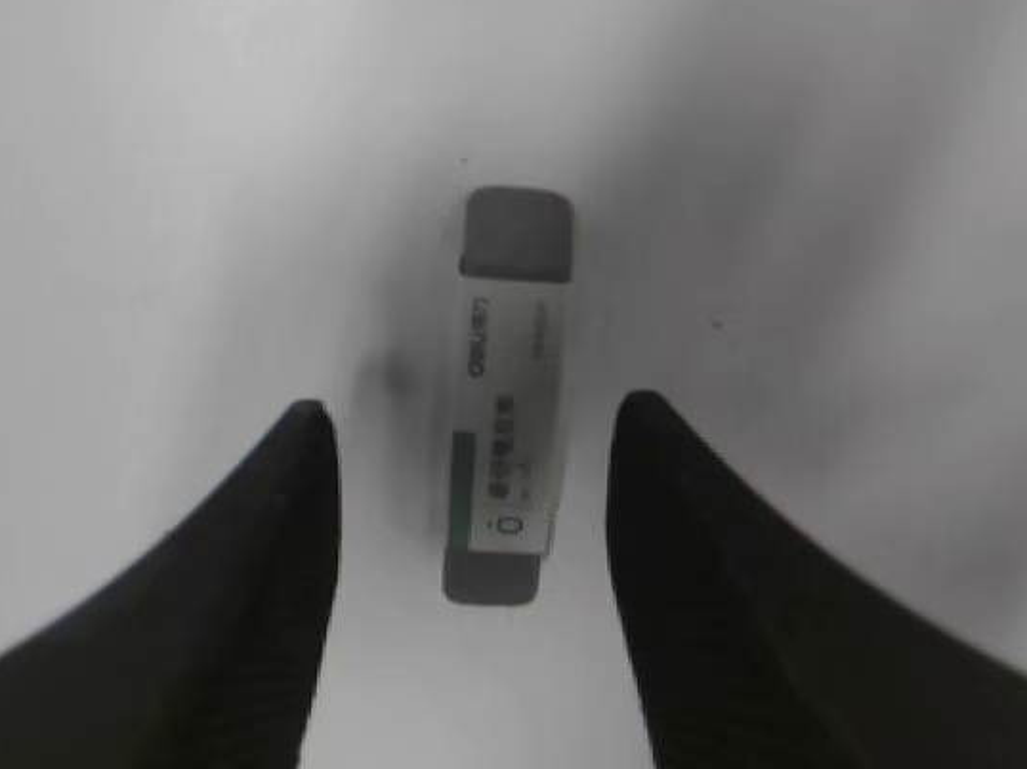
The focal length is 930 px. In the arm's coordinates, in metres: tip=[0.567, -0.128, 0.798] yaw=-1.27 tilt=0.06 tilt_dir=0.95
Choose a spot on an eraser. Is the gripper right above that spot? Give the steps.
Eraser: at (506, 397)
Where the gripper would land: (479, 421)
Gap right in the image ≈ 0.004 m
Gap up in the image ≈ 0.003 m
Image right, in the arm's axes = (cos(yaw), sin(yaw)) = (cos(-1.27), sin(-1.27)) = (0.296, -0.955)
Image up, in the arm's axes = (-sin(yaw), cos(yaw)) = (0.955, 0.296)
Move = gap right × image right + gap up × image up = 0.004 × (0.296, -0.955) + 0.003 × (0.955, 0.296) = (0.004, -0.003) m
New position = tip + move = (0.567, -0.128) + (0.004, -0.003) = (0.571, -0.131) m
Length of the move = √(0.004² + (-0.003)²) = 0.005 m
Lined up (within 0.02 m)? 0.005 < 0.02, so yes
